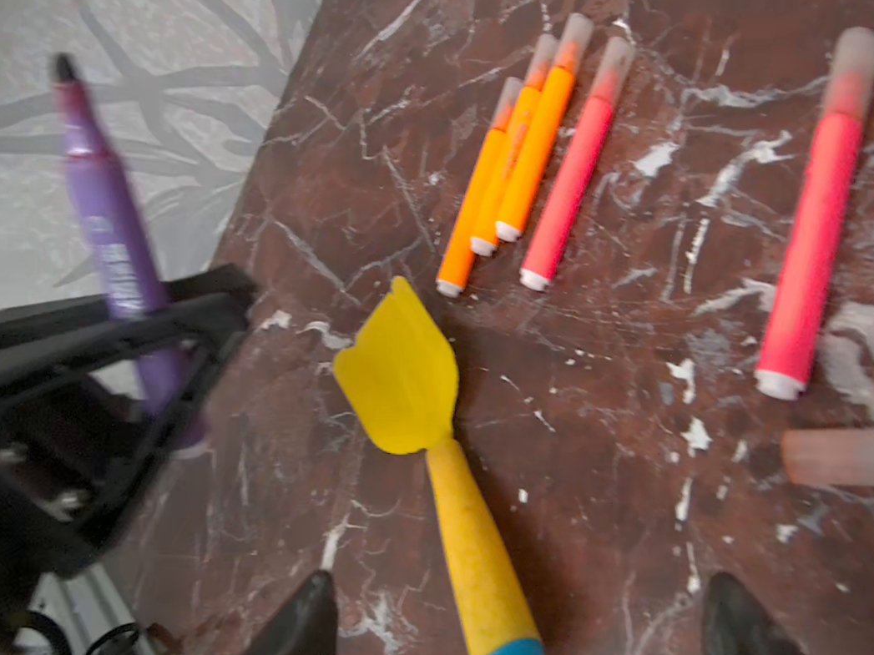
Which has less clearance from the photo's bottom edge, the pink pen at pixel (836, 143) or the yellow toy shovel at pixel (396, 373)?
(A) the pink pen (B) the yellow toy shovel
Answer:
(B) the yellow toy shovel
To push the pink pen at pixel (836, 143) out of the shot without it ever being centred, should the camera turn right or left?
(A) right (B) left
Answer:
(B) left
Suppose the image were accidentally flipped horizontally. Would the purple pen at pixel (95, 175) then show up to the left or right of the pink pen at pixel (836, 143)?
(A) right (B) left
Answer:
(A) right
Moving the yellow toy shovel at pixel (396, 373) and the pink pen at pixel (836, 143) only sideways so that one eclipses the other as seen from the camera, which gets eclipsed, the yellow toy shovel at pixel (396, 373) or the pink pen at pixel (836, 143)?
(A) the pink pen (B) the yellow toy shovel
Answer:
(B) the yellow toy shovel
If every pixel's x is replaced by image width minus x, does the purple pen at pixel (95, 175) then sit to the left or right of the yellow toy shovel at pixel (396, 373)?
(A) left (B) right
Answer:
(B) right
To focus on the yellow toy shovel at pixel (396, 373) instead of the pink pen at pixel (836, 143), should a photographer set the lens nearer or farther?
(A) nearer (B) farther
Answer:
(B) farther
